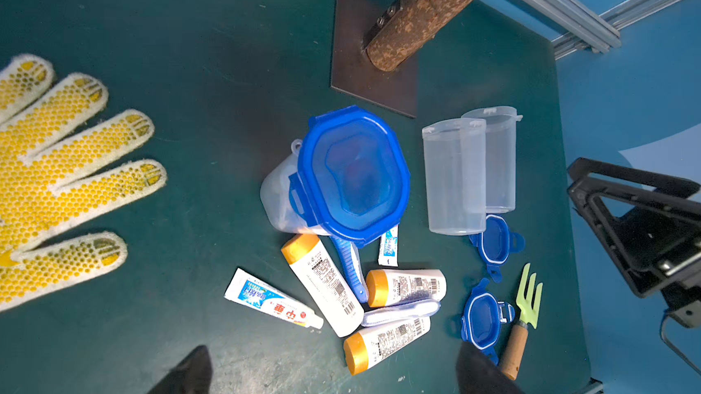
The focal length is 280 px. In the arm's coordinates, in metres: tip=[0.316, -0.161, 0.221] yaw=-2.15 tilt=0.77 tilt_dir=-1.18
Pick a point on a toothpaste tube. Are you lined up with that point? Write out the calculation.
Toothpaste tube: at (247, 291)
Where the gripper would land if lowered straight down: (236, 276)
Offset right in the image ≈ 0.012 m
Offset up in the image ≈ -0.015 m
Image right, in the arm's axes = (cos(yaw), sin(yaw)) = (cos(-2.15), sin(-2.15)) = (-0.547, -0.837)
Image up, in the arm's axes = (-sin(yaw), cos(yaw)) = (0.837, -0.547)
Move = offset right × image right + offset up × image up = 0.012 × (-0.547, -0.837) + (-0.015) × (0.837, -0.547) = (-0.019, -0.002) m
New position = tip + move = (0.316, -0.161) + (-0.019, -0.002) = (0.297, -0.163) m
Distance to move = √((-0.019)² + (-0.002)²) = 0.019 m
Lined up (within 0.02 m)? 0.019 < 0.02, so yes
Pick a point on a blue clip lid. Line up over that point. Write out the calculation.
Blue clip lid: at (352, 180)
Where the gripper would land if lowered straight down: (236, 276)
Offset right in the image ≈ 0.055 m
Offset up in the image ≈ 0.072 m
Image right, in the arm's axes = (cos(yaw), sin(yaw)) = (cos(-2.15), sin(-2.15)) = (-0.547, -0.837)
Image up, in the arm's axes = (-sin(yaw), cos(yaw)) = (0.837, -0.547)
Move = offset right × image right + offset up × image up = 0.055 × (-0.547, -0.837) + 0.072 × (0.837, -0.547) = (0.030, -0.085) m
New position = tip + move = (0.316, -0.161) + (0.030, -0.085) = (0.346, -0.246) m
Distance to move = √(0.030² + (-0.085)²) = 0.090 m
Already lined up (within 0.02 m)? 0.090 ≥ 0.02, so no
